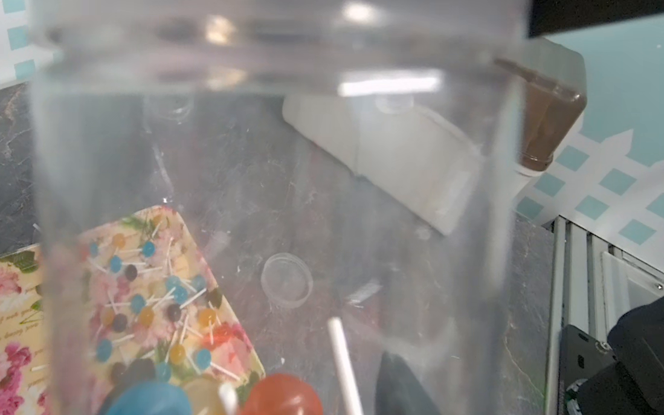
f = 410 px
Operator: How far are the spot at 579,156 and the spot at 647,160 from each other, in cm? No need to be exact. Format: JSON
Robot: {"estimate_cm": 8}
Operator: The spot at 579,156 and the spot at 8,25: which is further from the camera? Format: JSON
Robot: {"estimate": "spot at 579,156"}
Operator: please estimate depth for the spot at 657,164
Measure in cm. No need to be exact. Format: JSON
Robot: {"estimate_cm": 65}
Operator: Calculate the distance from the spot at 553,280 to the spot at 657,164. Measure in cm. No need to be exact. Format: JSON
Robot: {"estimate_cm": 22}
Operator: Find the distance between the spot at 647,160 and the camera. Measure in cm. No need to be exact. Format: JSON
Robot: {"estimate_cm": 65}
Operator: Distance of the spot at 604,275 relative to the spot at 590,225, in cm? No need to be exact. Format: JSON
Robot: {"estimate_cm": 9}
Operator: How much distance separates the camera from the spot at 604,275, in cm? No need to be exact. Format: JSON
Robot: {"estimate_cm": 68}
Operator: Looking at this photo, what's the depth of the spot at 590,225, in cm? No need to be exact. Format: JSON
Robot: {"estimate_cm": 74}
